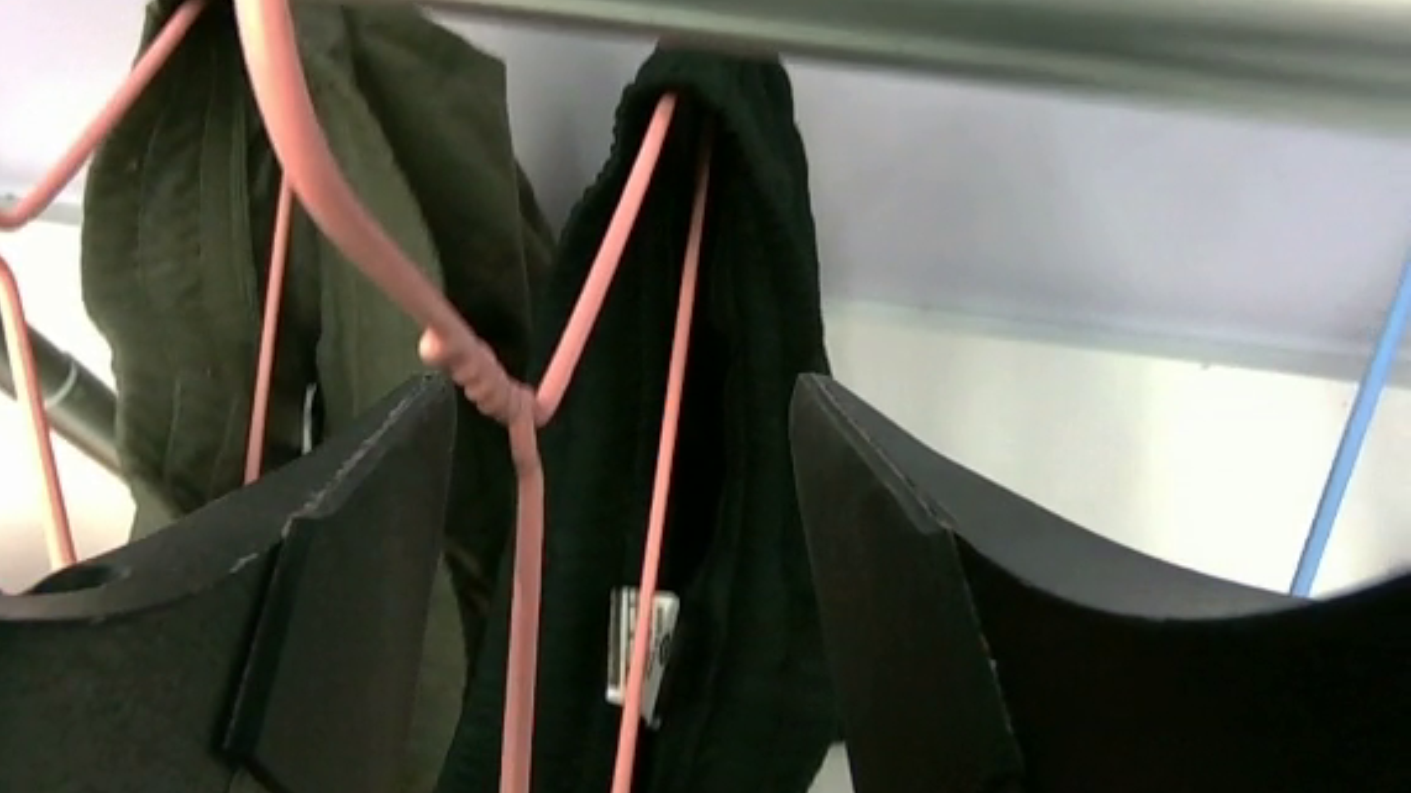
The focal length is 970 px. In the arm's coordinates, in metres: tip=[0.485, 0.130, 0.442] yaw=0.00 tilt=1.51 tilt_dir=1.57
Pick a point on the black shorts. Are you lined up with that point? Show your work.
Black shorts: pixel (707, 485)
Going straight down, the gripper lands at: (618, 398)
Offset right in the image ≈ 0.006 m
Offset up in the image ≈ 0.042 m (measured parallel to the ground, though from here the point appears below the landing spot)
Image right, in the arm's axes = (cos(yaw), sin(yaw)) = (cos(0.00), sin(0.00)) = (1.000, 0.000)
Image up, in the arm's axes = (-sin(yaw), cos(yaw)) = (0.000, 1.000)
Move = offset right × image right + offset up × image up = 0.006 × (1.000, 0.000) + 0.042 × (0.000, 1.000) = (0.006, 0.042) m
Target = tip + move = (0.485, 0.130) + (0.006, 0.042) = (0.491, 0.172) m
Distance to move = √(0.006² + 0.042²) = 0.042 m
Lined up (within 0.02 m)? 0.042 ≥ 0.02, so no
